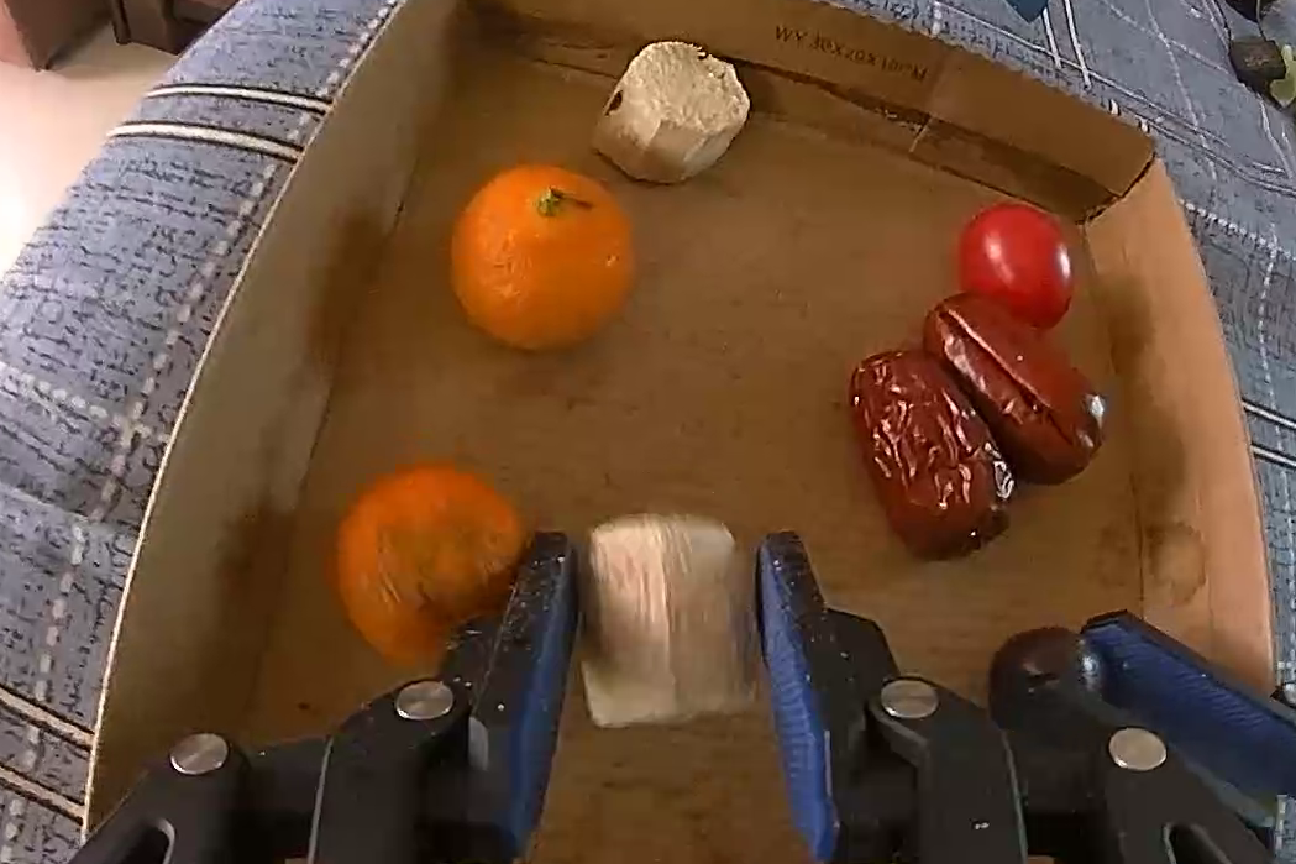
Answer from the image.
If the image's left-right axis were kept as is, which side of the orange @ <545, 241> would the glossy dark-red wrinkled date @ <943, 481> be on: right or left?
right

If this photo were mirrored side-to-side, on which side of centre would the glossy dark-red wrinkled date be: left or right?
left

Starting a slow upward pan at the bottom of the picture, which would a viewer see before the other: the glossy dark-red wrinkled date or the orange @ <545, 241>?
the glossy dark-red wrinkled date

